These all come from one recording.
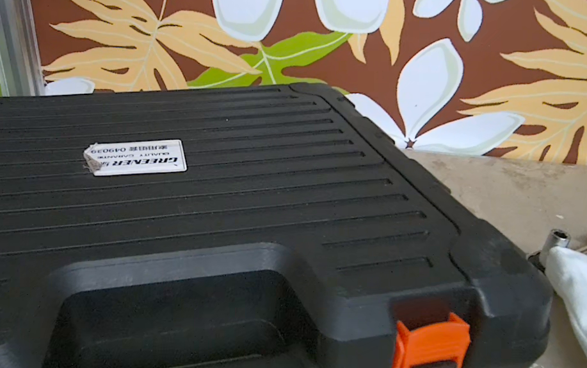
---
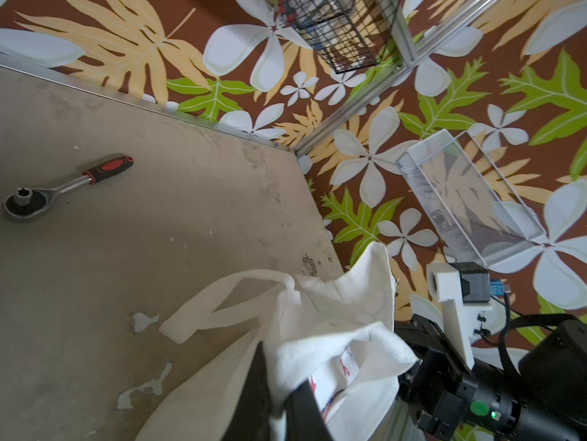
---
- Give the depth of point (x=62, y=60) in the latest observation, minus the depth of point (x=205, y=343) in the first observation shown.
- 4.7 inches.
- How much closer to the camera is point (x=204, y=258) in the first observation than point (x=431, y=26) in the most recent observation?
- 15.7 inches.
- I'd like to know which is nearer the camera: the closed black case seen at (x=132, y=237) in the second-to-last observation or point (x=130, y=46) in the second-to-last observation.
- The closed black case seen at (x=132, y=237) in the second-to-last observation.
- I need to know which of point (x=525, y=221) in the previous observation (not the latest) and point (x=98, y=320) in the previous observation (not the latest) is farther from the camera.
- Point (x=525, y=221) in the previous observation (not the latest).
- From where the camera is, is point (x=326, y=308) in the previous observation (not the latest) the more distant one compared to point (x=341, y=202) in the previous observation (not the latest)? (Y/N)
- N.
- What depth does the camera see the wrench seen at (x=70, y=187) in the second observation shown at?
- ~10.8 inches.
